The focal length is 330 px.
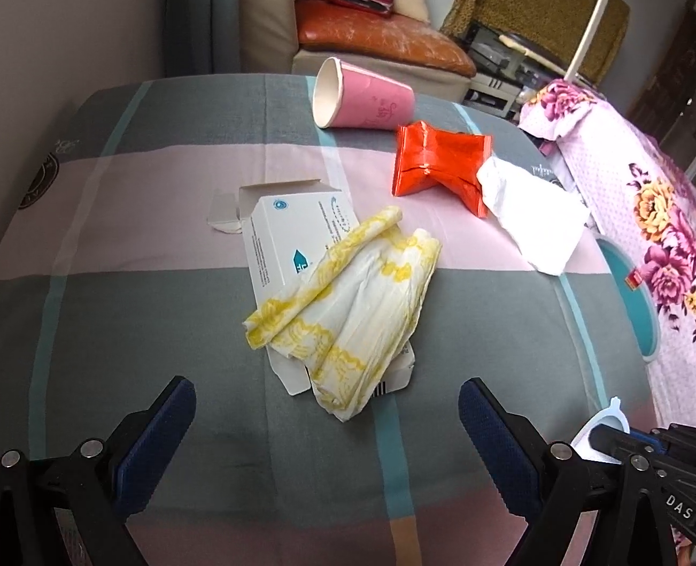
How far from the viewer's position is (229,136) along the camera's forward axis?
26.6 centimetres

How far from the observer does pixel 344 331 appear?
0.546 feet

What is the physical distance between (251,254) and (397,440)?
0.470 feet

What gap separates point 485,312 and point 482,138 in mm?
169

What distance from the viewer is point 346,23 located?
0.79 meters

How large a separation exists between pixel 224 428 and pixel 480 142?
310mm

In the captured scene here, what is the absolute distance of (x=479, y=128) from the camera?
0.39 metres

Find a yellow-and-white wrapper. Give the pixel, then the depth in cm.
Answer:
(356, 307), 17.8 cm

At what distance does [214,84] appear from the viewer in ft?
1.03

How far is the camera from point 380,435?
0.17m

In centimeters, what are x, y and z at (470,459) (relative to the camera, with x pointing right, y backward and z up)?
(7.6, -16.9, -10.6)

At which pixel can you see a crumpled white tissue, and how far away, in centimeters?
(532, 216), 27.1 centimeters

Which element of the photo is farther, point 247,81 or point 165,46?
point 165,46

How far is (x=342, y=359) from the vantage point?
15.1 cm

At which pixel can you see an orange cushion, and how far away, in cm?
[383,45], 81.1 cm

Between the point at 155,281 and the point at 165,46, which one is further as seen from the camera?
the point at 165,46

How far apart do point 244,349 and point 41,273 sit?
0.548 feet

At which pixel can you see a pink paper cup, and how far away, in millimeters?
(361, 96), 261 millimeters

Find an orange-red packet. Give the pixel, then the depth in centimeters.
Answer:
(441, 163), 25.1 centimeters

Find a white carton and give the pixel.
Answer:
[292,232]

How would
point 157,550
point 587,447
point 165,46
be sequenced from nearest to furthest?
point 157,550 < point 587,447 < point 165,46

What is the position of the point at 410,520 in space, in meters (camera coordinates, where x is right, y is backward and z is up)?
(0.037, -0.144, -0.129)

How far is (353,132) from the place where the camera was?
306 mm
